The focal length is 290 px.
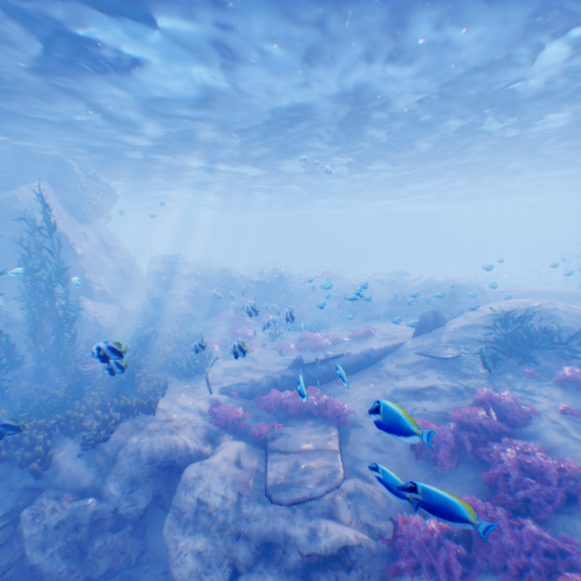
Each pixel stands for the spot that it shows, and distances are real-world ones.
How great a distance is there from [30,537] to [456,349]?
13713 millimetres

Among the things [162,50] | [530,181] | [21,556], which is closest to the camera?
[21,556]

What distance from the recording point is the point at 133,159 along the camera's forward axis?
21484mm

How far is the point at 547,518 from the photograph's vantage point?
226 inches

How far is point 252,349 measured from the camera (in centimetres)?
1733

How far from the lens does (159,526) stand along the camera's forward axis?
8.15 meters

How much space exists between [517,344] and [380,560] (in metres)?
8.29

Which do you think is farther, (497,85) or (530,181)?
(530,181)

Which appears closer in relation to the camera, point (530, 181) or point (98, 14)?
point (98, 14)

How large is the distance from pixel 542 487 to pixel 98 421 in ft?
37.5

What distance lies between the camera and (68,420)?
8805mm

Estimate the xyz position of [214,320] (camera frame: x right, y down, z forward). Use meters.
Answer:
(-5.48, 2.20, 20.98)

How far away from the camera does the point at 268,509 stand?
22.5ft

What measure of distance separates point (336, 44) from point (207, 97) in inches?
244

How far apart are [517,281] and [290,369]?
143 feet

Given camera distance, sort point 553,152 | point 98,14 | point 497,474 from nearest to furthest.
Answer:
point 497,474 < point 98,14 < point 553,152

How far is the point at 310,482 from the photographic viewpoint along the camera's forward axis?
635cm

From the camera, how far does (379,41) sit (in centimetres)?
984

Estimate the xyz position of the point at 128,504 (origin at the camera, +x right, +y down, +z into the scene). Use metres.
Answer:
(-4.32, 5.70, 7.74)

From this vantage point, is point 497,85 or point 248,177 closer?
point 497,85

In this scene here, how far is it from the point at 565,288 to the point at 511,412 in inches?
642

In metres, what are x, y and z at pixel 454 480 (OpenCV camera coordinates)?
(3.99, 4.64, 7.08)

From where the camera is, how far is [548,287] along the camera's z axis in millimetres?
38406
